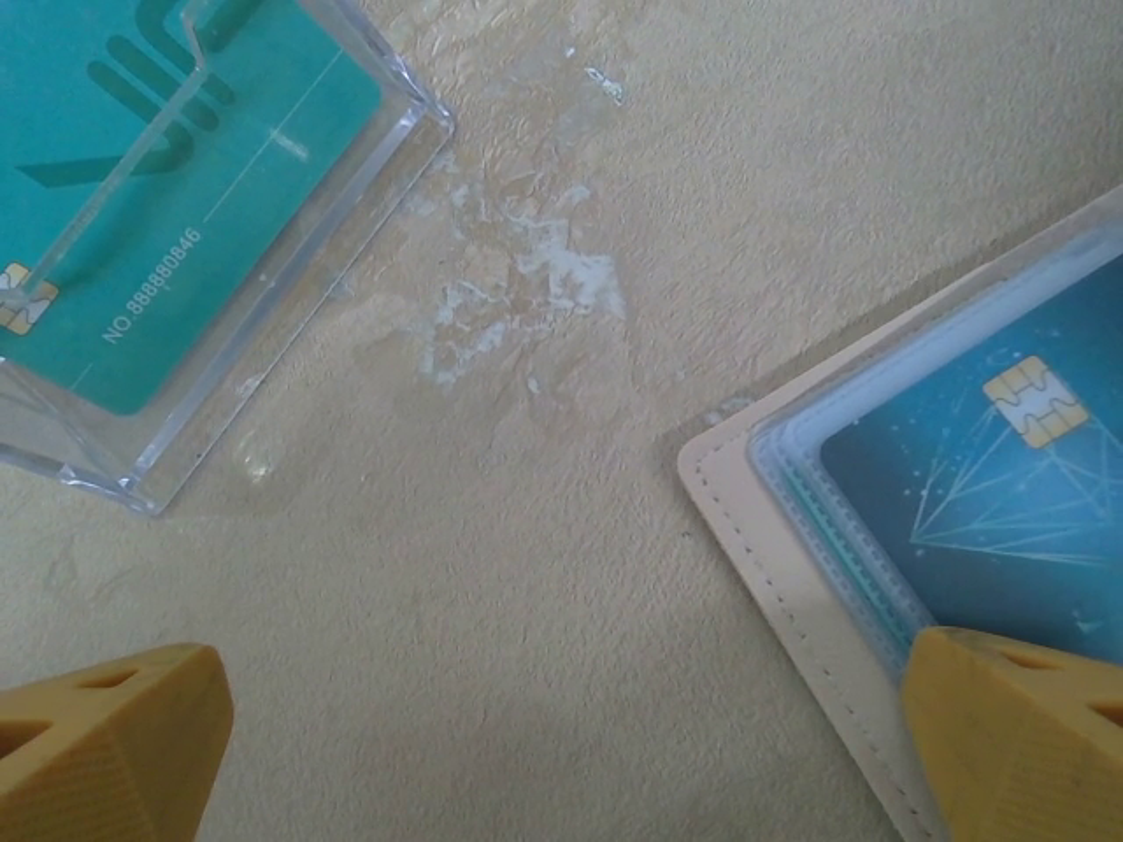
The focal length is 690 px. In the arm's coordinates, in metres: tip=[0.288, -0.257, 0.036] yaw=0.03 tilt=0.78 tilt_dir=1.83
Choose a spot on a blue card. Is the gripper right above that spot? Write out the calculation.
Blue card: pixel (985, 474)
Spot straight below the gripper: (588, 659)
Error right in the picture ≈ 0.059 m
Error up in the picture ≈ 0.026 m
Picture right, in the arm's axes = (cos(yaw), sin(yaw)) = (cos(0.03), sin(0.03)) = (1.000, 0.030)
Picture up, in the arm's axes = (-sin(yaw), cos(yaw)) = (-0.030, 1.000)
Move = error right × picture right + error up × picture up = 0.059 × (1.000, 0.030) + 0.026 × (-0.030, 1.000) = (0.058, 0.028) m
Goal = tip + move = (0.288, -0.257) + (0.058, 0.028) = (0.346, -0.229) m
Length of the move = √(0.058² + 0.028²) = 0.064 m
Lined up (within 0.02 m)? 0.064 ≥ 0.02, so no
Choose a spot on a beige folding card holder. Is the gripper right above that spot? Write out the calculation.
Beige folding card holder: pixel (848, 679)
Spot straight below the gripper: (588, 659)
Error right in the picture ≈ 0.039 m
Error up in the picture ≈ -0.002 m
Picture right, in the arm's axes = (cos(yaw), sin(yaw)) = (cos(0.03), sin(0.03)) = (1.000, 0.030)
Picture up, in the arm's axes = (-sin(yaw), cos(yaw)) = (-0.030, 1.000)
Move = error right × picture right + error up × picture up = 0.039 × (1.000, 0.030) + (-0.002) × (-0.030, 1.000) = (0.039, -0.001) m
Goal = tip + move = (0.288, -0.257) + (0.039, -0.001) = (0.327, -0.258) m
Length of the move = √(0.039² + (-0.001)²) = 0.039 m
Lined up (within 0.02 m)? 0.039 ≥ 0.02, so no
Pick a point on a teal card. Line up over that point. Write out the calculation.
Teal card: pixel (92, 71)
Spot straight below the gripper: (588, 659)
Error right in the picture ≈ -0.079 m
Error up in the picture ≈ 0.097 m
Picture right, in the arm's axes = (cos(yaw), sin(yaw)) = (cos(0.03), sin(0.03)) = (1.000, 0.030)
Picture up, in the arm's axes = (-sin(yaw), cos(yaw)) = (-0.030, 1.000)
Move = error right × picture right + error up × picture up = -0.079 × (1.000, 0.030) + 0.097 × (-0.030, 1.000) = (-0.082, 0.095) m
Goal = tip + move = (0.288, -0.257) + (-0.082, 0.095) = (0.206, -0.162) m
Length of the move = √((-0.082)² + 0.095²) = 0.125 m
Already lined up (within 0.02 m)? 0.125 ≥ 0.02, so no
